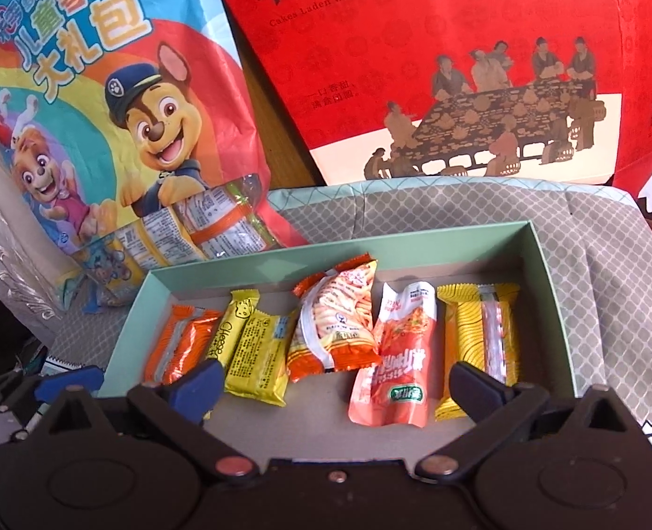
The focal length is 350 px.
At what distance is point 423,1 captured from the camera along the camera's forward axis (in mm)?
224

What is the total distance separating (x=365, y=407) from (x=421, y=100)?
27.6 centimetres

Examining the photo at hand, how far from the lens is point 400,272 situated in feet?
0.981

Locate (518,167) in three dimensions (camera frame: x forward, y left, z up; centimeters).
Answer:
(33.7, -21.3, 11.1)

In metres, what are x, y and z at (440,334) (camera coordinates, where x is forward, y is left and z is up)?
(0.261, -0.090, -0.054)

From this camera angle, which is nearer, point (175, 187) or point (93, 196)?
point (175, 187)

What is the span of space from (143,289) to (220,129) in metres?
0.190

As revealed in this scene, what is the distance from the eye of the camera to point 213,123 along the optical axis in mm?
297

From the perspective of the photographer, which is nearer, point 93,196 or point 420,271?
point 420,271

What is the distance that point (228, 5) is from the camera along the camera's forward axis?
0.236m

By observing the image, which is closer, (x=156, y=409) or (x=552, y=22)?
(x=156, y=409)

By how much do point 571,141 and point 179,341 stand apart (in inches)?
18.26

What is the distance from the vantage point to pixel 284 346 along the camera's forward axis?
11.01 inches

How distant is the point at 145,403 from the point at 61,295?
658 millimetres

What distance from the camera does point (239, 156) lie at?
0.992 ft

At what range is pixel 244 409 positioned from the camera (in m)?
0.274

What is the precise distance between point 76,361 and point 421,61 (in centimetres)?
56.3

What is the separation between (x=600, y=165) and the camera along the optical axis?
1.010 ft

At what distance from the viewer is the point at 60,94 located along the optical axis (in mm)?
265

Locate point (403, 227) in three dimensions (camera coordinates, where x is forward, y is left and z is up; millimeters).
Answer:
(354, -79, 39)

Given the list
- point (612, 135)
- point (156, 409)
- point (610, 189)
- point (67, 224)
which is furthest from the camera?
point (67, 224)

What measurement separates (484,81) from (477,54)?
1.12 inches

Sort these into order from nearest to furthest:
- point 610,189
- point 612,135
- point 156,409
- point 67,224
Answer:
point 156,409
point 612,135
point 610,189
point 67,224
